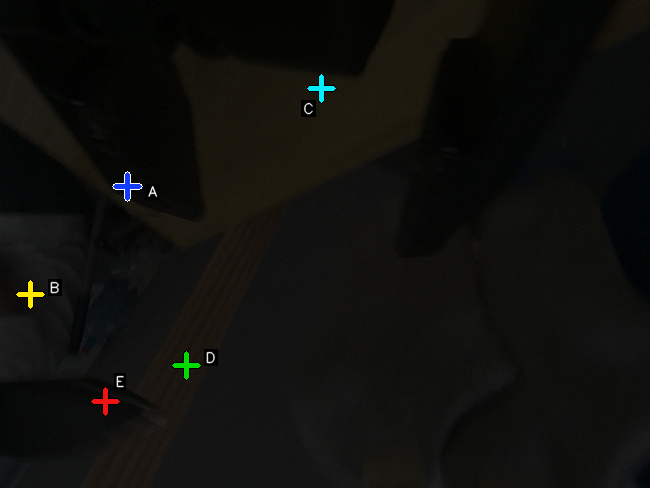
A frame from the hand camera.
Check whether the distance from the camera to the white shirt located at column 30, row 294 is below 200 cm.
yes
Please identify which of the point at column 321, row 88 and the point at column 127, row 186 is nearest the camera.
the point at column 127, row 186
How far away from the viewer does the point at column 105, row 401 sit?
about 12.7 cm
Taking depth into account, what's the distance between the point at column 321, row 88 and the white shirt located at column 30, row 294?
about 93.2 cm
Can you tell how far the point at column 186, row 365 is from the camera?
about 35.1 cm
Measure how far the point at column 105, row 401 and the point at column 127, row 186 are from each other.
about 8.3 cm
